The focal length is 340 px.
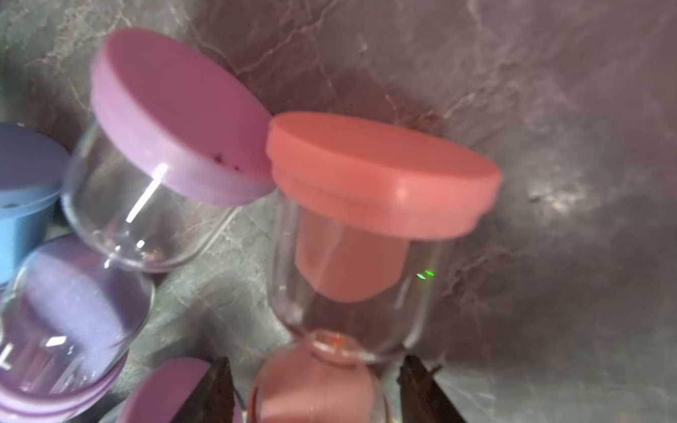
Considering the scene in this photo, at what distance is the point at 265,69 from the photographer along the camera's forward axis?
8.9cm

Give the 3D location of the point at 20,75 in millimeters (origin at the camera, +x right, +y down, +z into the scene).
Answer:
(-107, -43, 104)

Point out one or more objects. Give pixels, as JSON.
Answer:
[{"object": "purple hourglass", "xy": [179, 115]}, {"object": "coral hourglass", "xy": [379, 173]}]

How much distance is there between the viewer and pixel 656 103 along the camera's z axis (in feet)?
0.251

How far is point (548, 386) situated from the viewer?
0.102 m

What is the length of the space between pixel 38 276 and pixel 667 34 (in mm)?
159

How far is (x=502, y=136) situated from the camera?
84 millimetres

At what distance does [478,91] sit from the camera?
82 mm

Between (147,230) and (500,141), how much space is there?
8.7cm

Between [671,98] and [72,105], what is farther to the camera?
[72,105]

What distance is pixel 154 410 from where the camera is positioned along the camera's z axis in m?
0.101

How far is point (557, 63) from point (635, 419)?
9.0 centimetres

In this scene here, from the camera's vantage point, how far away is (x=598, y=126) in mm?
80

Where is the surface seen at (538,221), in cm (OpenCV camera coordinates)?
(4.9, 0.2, 8.9)

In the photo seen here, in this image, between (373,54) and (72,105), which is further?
(72,105)

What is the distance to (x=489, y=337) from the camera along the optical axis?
101mm
